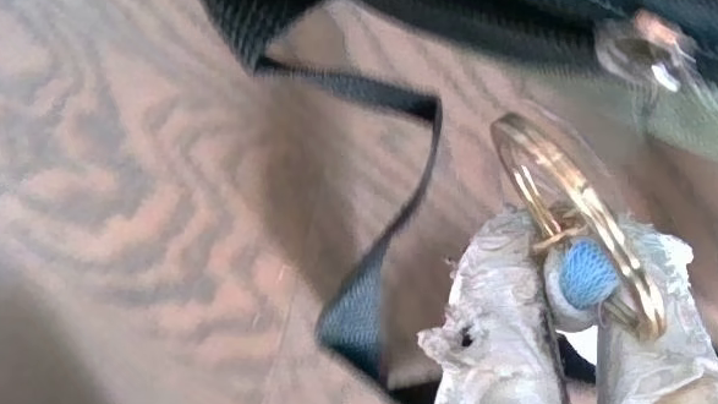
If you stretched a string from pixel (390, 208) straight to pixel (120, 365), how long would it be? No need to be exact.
About 21 centimetres
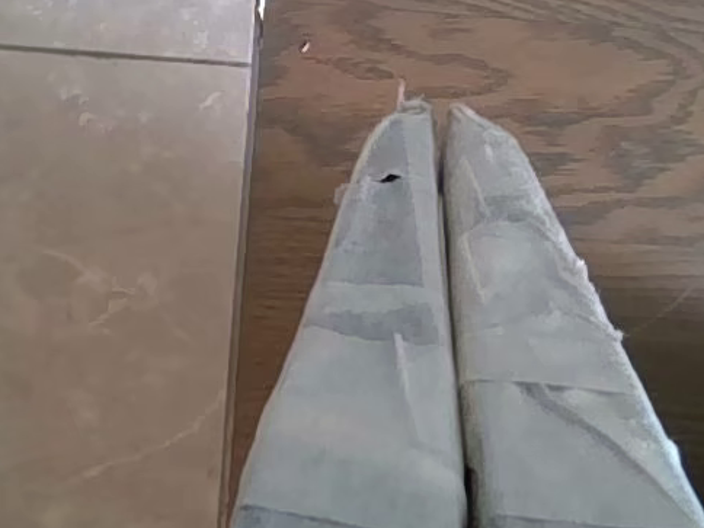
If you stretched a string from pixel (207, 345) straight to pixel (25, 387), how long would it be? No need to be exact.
About 12 centimetres
